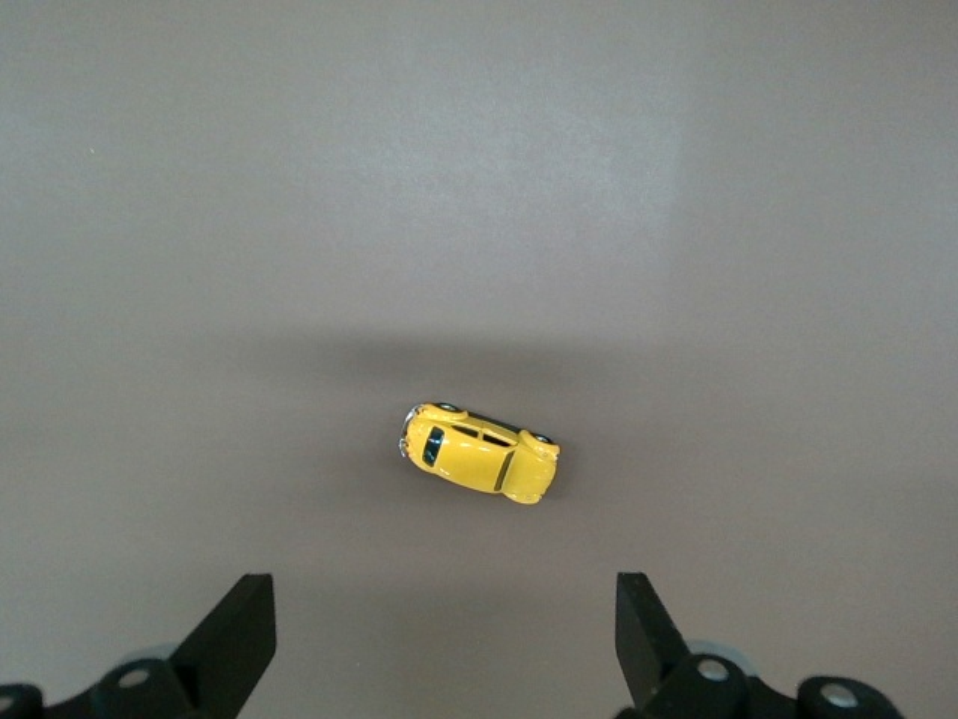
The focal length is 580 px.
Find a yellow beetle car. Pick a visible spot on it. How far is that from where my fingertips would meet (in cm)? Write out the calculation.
Where the fingertips would meet: at (447, 585), depth ~ 16.4 cm
Yellow beetle car: at (487, 456), depth ~ 37.6 cm
Forward = object depth - fingertip depth = 37.6 - 16.4 = 21.2 cm
Right of the fingertips ~ 1.3 cm
Down from the fingertips ~ -0.4 cm
Total distance = sqrt(forward**2 + right**2 + down**2) = sqrt(21.2**2 + 1.3**2 + (-0.4)**2) = 21.2 cm
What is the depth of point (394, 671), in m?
0.45
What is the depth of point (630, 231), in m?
0.38
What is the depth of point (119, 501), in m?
0.42
